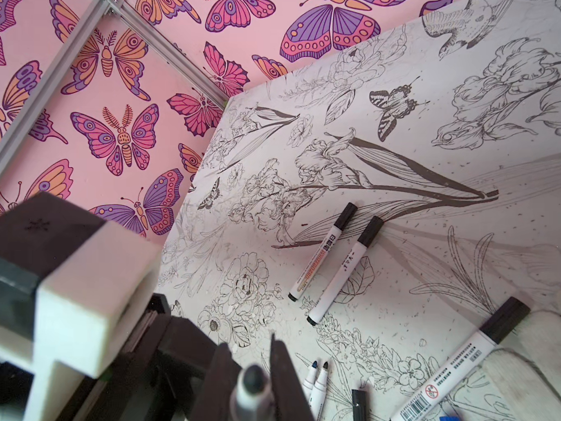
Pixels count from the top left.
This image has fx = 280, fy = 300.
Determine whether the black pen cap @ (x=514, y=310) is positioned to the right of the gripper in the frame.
yes
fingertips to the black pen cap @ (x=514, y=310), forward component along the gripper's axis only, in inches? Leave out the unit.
3.5
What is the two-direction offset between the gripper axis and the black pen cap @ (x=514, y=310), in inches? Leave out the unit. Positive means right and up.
[7.7, -2.8]
